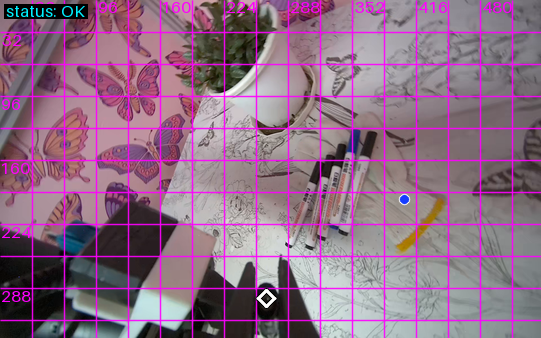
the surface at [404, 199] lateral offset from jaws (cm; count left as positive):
-16.6
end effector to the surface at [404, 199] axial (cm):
12.7
